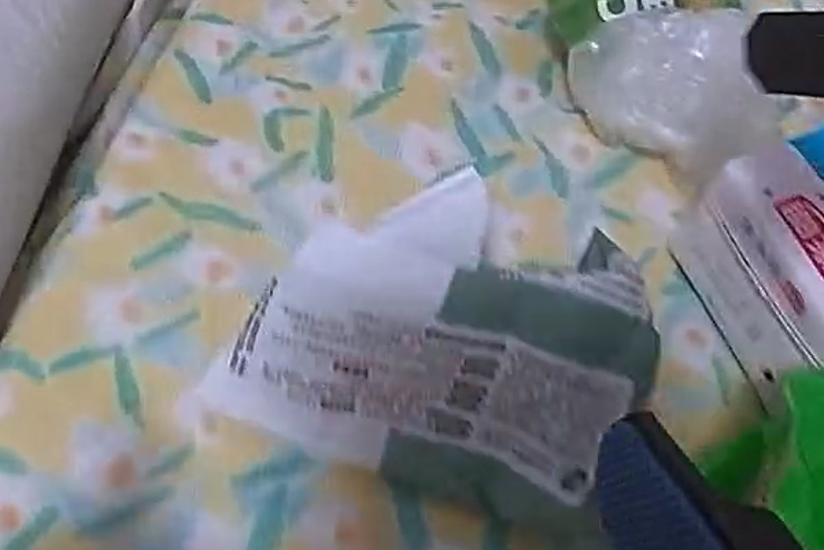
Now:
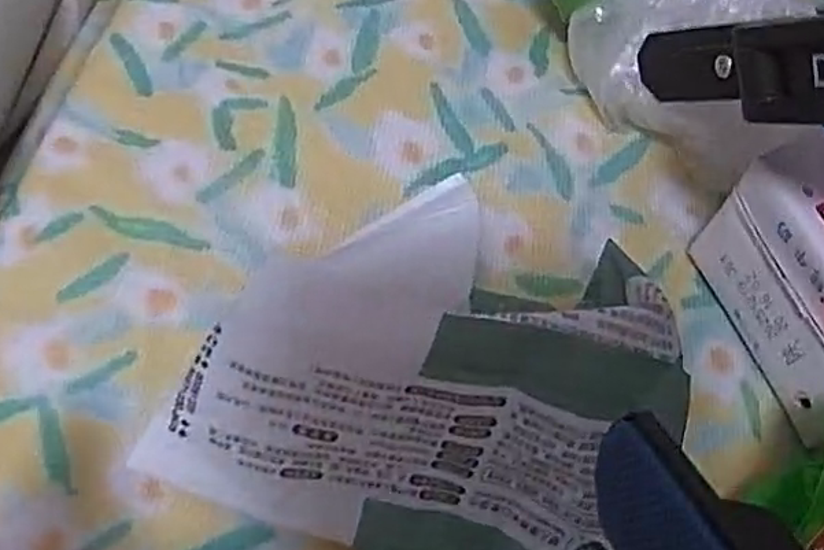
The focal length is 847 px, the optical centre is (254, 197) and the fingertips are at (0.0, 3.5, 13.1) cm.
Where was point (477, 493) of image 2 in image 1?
[482, 427]
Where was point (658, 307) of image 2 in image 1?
[632, 276]
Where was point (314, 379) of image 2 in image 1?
[351, 322]
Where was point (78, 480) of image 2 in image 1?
[147, 415]
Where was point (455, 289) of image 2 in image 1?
[466, 267]
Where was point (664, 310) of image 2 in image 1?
[637, 279]
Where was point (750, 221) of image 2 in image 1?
[719, 218]
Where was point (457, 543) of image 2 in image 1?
[465, 474]
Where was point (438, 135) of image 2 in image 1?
[455, 143]
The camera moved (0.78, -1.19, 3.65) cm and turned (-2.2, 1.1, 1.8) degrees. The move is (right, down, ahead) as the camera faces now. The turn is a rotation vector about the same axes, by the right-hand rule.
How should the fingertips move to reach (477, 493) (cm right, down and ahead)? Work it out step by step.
In image 1: (482, 427)
Lens distortion: noticeable, but triangulation still works here
Corrected for the turn = (482, 427) rotated by (2.2, -1.1, -1.8) degrees = (469, 384)
Shift in y = 384 - 493 = -109 px
Pixels from centre = 384 - 197 = 187 px
Depth = (focal length * move down - pixels from centre * move ahead) / shift = (847 * (-1.19) - 187 * 3.65) / (-109) = (-1007.93 - 682.55) / (-109) = -1690.48 / (-109) = 15.5 cm
Right of the camera ~ 4.4 cm
Down from the camera ~ 5.8 cm
From the fingertips = (right, down, depth) - fingertips = (4.4, 5.8, 15.5) - (0.0, 3.5, 13.1) = (4.4, 2.3, 2.4) cm
Is that point where the fingertips would close? no
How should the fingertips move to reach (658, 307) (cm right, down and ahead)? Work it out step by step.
In image 1: (632, 276)
Lens distortion: noticeable, but triangulation still works here
Corrected for the turn = (632, 276) rotated by (2.2, -1.1, -1.8) degrees = (613, 231)
Shift in y = 231 - 307 = -76 px
Pixels from centre = 231 - 197 = 34 px
Depth = (focal length * move down - pixels from centre * move ahead) / shift = (847 * (-1.19) - 34 * 3.65) / (-76) = (-1007.93 - 124.1) / (-76) = -1132.03 / (-76) = 14.9 cm
Right of the camera ~ 7.8 cm
Down from the camera ~ 2.1 cm
From the fingertips = (right, down, depth) - fingertips = (7.8, 2.1, 14.9) - (0.0, 3.5, 13.1) = (7.8, -1.4, 1.8) cm
Is that point where the fingertips would close? no
